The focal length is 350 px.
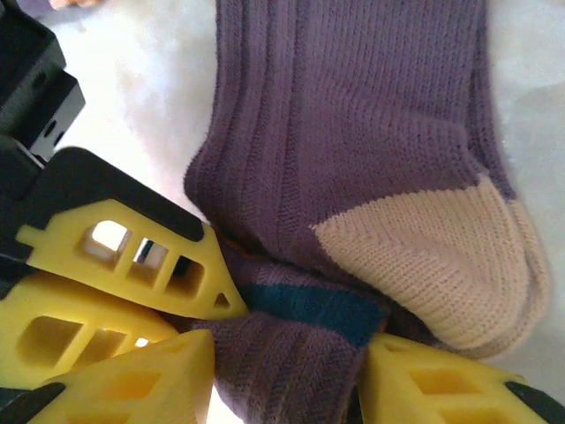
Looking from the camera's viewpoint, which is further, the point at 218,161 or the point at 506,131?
the point at 218,161

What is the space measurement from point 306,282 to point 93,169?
5.9 cm

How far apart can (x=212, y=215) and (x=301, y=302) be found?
4.7 centimetres

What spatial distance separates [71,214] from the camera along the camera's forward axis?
7.2 centimetres

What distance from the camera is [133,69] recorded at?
15.9 cm

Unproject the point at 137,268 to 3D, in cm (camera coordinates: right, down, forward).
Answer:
(-3.7, 1.3, 8.9)

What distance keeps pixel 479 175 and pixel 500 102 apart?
18 mm

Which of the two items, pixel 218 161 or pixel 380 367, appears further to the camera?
pixel 218 161

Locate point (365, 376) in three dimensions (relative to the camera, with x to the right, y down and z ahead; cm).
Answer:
(1.9, 3.7, 8.0)

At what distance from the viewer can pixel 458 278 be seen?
7.4cm

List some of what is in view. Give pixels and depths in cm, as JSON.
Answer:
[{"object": "purple sock", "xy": [353, 115], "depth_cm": 9.4}]

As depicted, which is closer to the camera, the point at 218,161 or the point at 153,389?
the point at 153,389

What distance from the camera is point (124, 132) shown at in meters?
0.17

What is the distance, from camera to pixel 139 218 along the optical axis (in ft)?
0.27

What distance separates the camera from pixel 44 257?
0.07m

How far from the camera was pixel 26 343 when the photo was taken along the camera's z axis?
73mm

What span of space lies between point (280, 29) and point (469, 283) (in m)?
0.09

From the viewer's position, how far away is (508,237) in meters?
0.07
